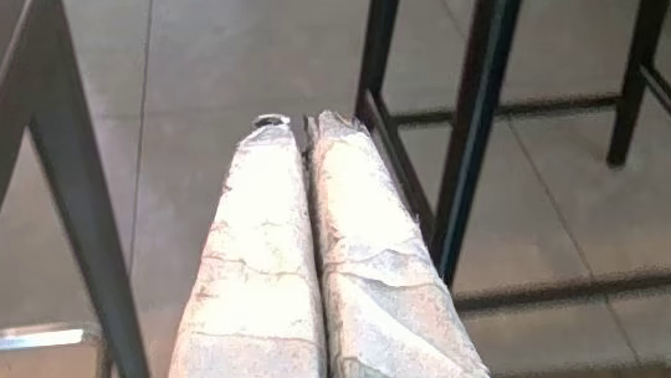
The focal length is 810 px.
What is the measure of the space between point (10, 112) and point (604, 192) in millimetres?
1027

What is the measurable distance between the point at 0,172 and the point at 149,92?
111.3 cm

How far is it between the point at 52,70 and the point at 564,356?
735 mm

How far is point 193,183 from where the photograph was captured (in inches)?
50.37

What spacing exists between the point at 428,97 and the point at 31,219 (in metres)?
0.72

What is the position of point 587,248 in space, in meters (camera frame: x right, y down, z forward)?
(0.342, 0.081, 1.174)

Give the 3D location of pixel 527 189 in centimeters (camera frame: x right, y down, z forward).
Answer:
(28.5, 0.0, 127.6)

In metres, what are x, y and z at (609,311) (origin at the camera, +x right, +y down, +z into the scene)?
(0.345, 0.156, 1.088)

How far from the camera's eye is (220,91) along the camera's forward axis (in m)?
1.49

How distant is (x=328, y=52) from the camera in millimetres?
1589

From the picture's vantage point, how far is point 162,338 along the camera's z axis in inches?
41.37

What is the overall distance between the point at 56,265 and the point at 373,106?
1.659 feet

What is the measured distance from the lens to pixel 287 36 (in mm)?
1641

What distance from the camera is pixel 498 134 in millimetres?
1385

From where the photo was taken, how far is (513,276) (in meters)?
1.14

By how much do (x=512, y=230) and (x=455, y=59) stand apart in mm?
482

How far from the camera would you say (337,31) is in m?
1.66

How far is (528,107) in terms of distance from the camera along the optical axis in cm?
121.2
